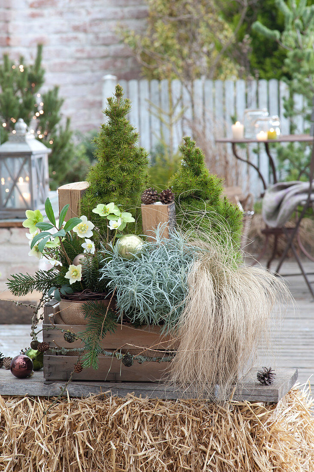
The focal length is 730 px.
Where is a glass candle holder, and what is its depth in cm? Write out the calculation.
Pixel: (252, 121)
Edges: (245, 137), (258, 108)
Size in the image = √((258 − 245)² + (137 − 108)²) = 32 px
Real size ≈ 17.1 cm
Distance = focal length × real size / size in the image = 730 × 17.1 / 32 = 390.1 cm
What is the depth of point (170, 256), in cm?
199.0
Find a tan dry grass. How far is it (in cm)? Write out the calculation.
Pixel: (222, 321)
Edges: (198, 396), (226, 233)
Size in the image = √((226 − 198)² + (396 − 233)²) = 165 px
Real size ≈ 43.7 cm
Distance = focal length × real size / size in the image = 730 × 43.7 / 165 = 193.3 cm
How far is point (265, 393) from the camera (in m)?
1.972
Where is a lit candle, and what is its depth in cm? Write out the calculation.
Pixel: (23, 192)
Edges: (22, 177), (24, 206)
Size in the image = √((24 − 22)² + (206 − 177)²) = 29 px
Real size ≈ 12.5 cm
Distance = focal length × real size / size in the image = 730 × 12.5 / 29 = 314.7 cm
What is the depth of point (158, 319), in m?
1.953
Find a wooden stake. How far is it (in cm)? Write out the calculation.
Pixel: (71, 197)
Edges: (65, 221), (76, 182)
Size in the image = √((76 − 65)² + (221 − 182)²) = 41 px
Real size ≈ 12.0 cm
Distance = focal length × real size / size in the image = 730 × 12.0 / 41 = 213.7 cm
